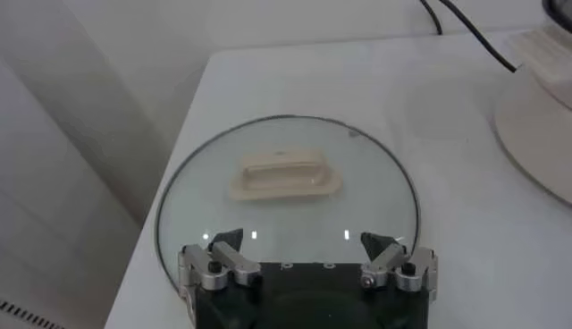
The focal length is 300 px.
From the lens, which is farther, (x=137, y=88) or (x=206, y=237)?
(x=137, y=88)

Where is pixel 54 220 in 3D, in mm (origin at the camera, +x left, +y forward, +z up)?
(406, 508, -95)

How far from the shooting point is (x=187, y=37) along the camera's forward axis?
56.3cm

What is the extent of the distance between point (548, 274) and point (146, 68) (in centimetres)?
69.4

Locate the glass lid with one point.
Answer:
[286, 215]

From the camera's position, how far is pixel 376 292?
0.464ft

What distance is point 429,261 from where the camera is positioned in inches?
6.28

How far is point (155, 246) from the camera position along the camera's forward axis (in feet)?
0.964

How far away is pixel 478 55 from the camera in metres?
0.499

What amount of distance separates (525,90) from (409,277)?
291mm

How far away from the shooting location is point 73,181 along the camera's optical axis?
55.6cm

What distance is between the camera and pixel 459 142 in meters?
0.370

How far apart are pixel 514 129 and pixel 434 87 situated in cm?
14.5

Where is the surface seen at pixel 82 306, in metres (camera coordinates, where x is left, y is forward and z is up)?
(0.400, 0.568, -0.274)

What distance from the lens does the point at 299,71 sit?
19.99 inches

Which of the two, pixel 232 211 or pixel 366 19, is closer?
pixel 232 211

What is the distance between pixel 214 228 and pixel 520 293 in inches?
11.20

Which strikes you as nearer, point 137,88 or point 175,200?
point 175,200
